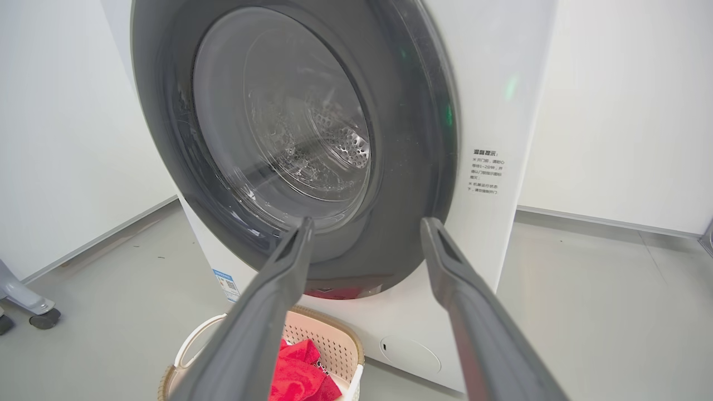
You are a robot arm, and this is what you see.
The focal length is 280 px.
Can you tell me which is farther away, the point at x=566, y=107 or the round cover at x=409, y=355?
The point at x=566, y=107.
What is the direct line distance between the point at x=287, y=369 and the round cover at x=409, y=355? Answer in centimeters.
20.1 centimeters.
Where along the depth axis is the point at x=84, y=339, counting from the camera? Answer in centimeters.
65.4 centimeters.
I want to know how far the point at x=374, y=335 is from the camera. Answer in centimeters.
46.8 centimeters.
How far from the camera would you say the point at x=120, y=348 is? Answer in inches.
24.6 inches.
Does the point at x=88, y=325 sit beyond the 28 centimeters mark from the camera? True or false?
True.
